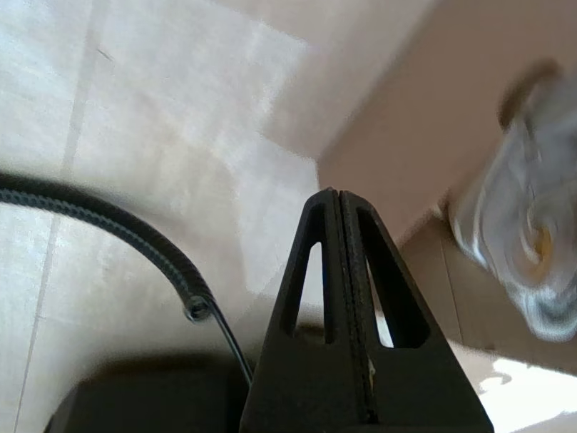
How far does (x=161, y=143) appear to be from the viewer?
351 millimetres

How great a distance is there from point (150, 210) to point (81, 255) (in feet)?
0.341

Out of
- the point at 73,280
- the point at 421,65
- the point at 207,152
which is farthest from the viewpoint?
the point at 73,280

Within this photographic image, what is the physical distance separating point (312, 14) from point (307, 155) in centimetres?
11.0

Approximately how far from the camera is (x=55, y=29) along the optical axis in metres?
0.288

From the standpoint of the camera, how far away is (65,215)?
414 millimetres

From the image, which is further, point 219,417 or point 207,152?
point 219,417

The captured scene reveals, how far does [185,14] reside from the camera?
28.3 cm

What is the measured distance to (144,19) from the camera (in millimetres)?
285

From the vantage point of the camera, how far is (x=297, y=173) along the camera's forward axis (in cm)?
37.7

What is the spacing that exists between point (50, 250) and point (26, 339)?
7.38 inches

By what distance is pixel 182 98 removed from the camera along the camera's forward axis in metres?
0.324

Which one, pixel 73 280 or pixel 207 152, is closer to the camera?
pixel 207 152

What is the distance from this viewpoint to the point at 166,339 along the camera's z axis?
56.3cm

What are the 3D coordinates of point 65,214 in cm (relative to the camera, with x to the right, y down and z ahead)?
(-18.2, -0.2, 37.6)

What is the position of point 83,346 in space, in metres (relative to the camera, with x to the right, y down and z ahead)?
(-0.257, 0.162, 0.572)

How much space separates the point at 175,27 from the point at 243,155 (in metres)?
0.107

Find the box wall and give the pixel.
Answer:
(411, 127)
